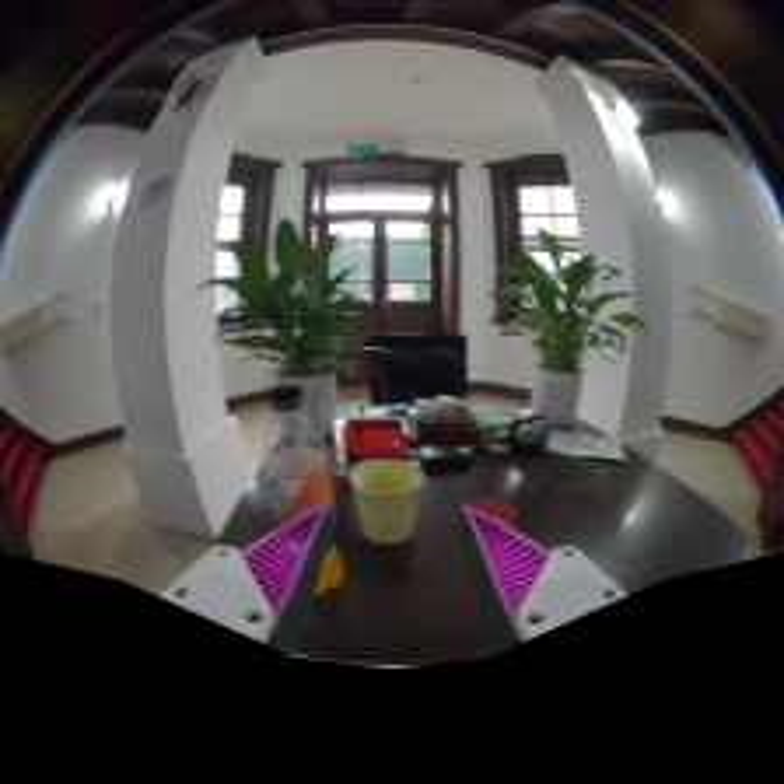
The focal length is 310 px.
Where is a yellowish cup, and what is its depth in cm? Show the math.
Location: (386, 516)
Edges: (355, 502), (418, 502)
Span in pixels = 418 − 355 = 63 px
Physical span ≈ 8.5 cm
Distance from the camera = focal length × physical span / span in pixels = 310 × 8.5 / 63 = 41.8 cm
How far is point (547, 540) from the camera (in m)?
0.387
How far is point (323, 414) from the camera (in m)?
0.731
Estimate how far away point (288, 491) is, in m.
0.300
